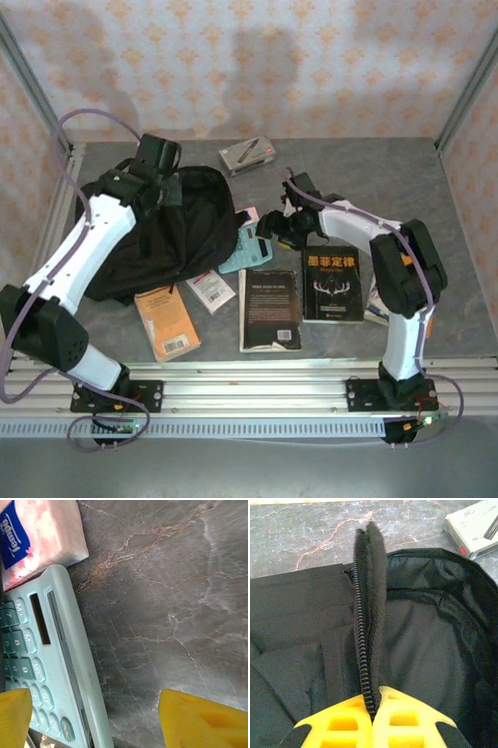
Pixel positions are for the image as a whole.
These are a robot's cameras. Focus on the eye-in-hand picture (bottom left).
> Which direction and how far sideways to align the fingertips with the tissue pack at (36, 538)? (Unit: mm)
33 mm left
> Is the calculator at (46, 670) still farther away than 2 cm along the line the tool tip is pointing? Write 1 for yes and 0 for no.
1
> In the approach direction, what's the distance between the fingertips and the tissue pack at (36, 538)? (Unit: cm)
~5.1 cm
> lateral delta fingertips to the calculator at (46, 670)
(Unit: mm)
32 mm left
